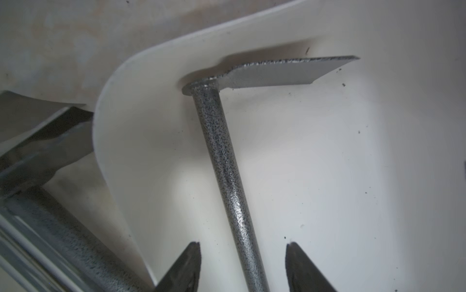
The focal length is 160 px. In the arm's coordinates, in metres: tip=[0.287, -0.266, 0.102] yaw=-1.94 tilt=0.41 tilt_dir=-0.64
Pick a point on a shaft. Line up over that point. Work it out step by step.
Shaft: at (206, 96)
Where the gripper would land: (229, 205)
Error right in the picture ≈ -0.019 m
Error up in the picture ≈ 0.089 m
Picture right, in the arm's axes = (cos(yaw), sin(yaw)) = (cos(-1.94), sin(-1.94)) = (-0.361, -0.933)
Picture up, in the arm's axes = (-sin(yaw), cos(yaw)) = (0.933, -0.361)
Move = error right × picture right + error up × picture up = -0.019 × (-0.361, -0.933) + 0.089 × (0.933, -0.361) = (0.090, -0.014) m
Target = tip + move = (0.287, -0.266) + (0.090, -0.014) = (0.377, -0.280) m
Distance to move = √(0.090² + (-0.014)²) = 0.091 m
Lined up before the move (within 0.02 m)? 0.091 ≥ 0.02, so no
